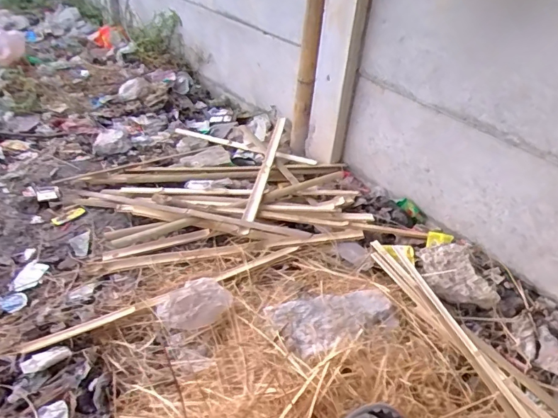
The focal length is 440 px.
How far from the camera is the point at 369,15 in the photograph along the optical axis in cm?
150.1

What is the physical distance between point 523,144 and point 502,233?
289mm

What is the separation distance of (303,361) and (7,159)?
1.320 meters

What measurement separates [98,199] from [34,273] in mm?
328

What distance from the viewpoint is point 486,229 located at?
4.640ft

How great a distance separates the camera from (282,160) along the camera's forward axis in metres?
1.787

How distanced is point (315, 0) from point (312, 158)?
58.9 centimetres

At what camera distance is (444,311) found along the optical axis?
4.188 feet

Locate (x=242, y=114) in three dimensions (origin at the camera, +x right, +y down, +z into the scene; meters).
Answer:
(-0.173, -0.443, 2.055)

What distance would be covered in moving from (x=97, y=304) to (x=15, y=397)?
28.1 cm

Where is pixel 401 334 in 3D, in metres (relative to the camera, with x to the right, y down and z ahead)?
(0.305, 0.313, 1.091)

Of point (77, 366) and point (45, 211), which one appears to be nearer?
point (77, 366)

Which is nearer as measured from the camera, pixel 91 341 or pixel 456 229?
pixel 91 341

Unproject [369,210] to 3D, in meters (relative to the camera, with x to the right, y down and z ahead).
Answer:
(0.346, 0.004, 1.683)

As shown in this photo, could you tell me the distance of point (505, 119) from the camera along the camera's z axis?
1.271 metres

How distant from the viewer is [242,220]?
141.3cm

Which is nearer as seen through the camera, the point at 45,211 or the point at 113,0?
the point at 45,211

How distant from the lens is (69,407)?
993 mm

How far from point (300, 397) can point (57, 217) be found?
3.230 ft

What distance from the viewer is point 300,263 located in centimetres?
134.3

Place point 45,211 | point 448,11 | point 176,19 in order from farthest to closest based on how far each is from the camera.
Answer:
point 176,19
point 45,211
point 448,11

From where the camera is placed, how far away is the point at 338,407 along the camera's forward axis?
94.0 centimetres

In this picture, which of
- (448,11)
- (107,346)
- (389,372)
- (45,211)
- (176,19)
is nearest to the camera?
(389,372)
